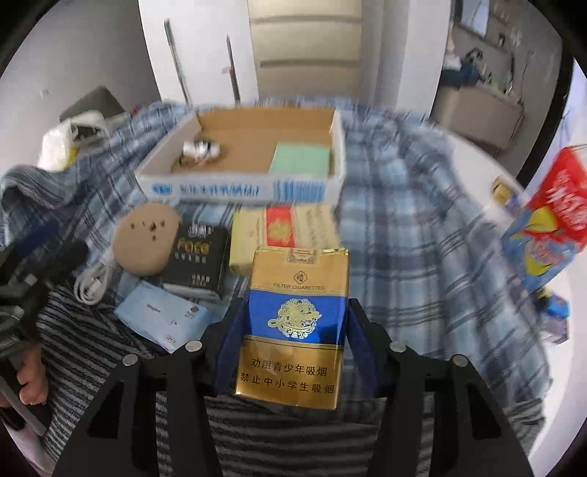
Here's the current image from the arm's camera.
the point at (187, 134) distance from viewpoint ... 304 mm
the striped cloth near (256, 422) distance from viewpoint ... 95 mm
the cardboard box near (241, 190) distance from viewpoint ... 217 mm
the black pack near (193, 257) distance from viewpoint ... 171 mm
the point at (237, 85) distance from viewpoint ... 1081 mm
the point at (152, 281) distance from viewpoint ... 183 mm
